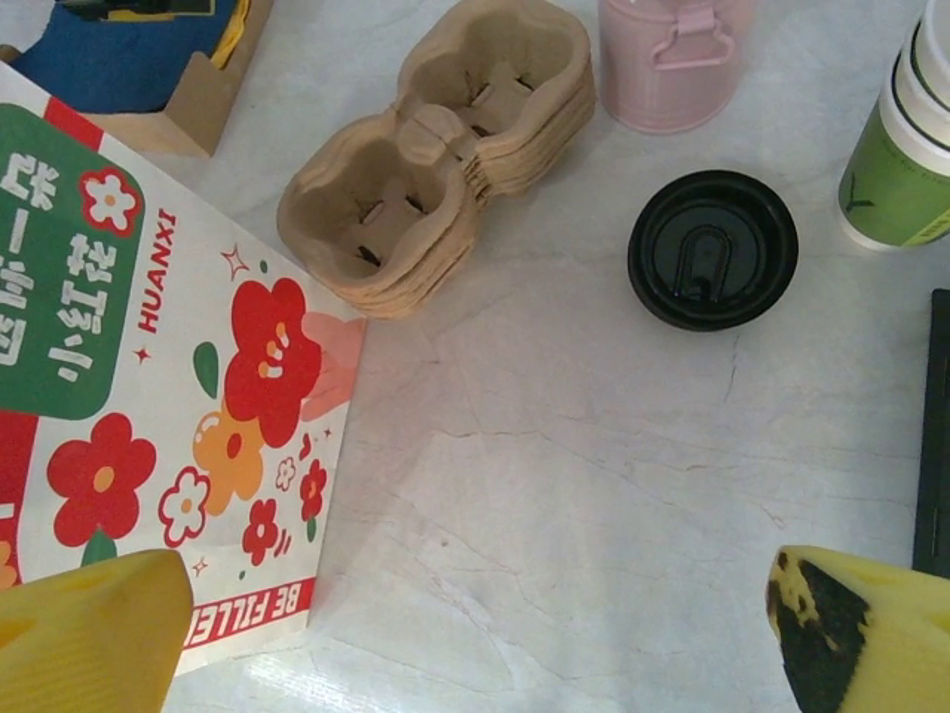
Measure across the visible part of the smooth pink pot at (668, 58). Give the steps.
Real span ≈ 8.2 cm
Opposite edges: (601, 66), (738, 66)
Span in the image = 738 − 601 = 137 px
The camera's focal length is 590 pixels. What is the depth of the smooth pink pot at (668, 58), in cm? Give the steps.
Distance from the camera = focal length × real span / span in the image = 590 × 8.2 / 137 = 35.3 cm
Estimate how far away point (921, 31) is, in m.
0.237
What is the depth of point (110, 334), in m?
0.210
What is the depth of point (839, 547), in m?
0.312
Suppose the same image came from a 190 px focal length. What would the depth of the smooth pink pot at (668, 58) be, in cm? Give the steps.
Distance from the camera = focal length × real span / span in the image = 190 × 8.2 / 137 = 11.4 cm
